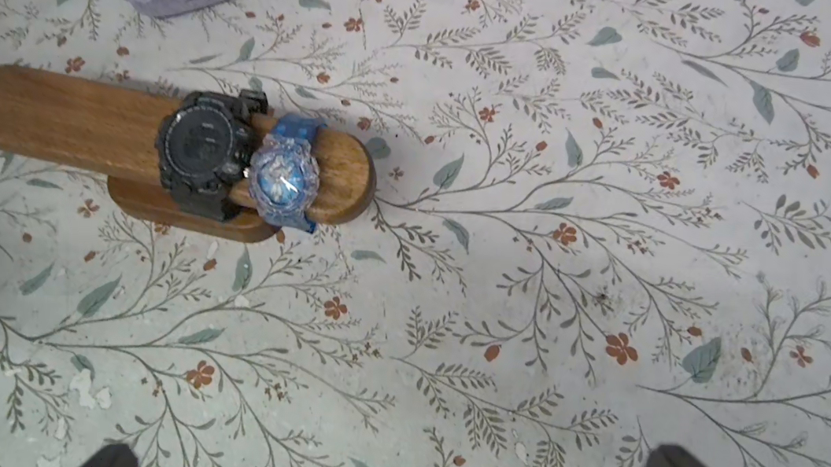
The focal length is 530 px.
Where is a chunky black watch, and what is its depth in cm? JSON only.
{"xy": [208, 139], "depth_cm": 29.0}
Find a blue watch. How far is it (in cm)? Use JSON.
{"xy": [282, 169], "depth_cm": 27.8}
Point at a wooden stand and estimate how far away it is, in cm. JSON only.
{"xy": [50, 116], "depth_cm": 31.6}
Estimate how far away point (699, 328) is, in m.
0.335
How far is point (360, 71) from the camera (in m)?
0.440
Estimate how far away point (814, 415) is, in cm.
30.9
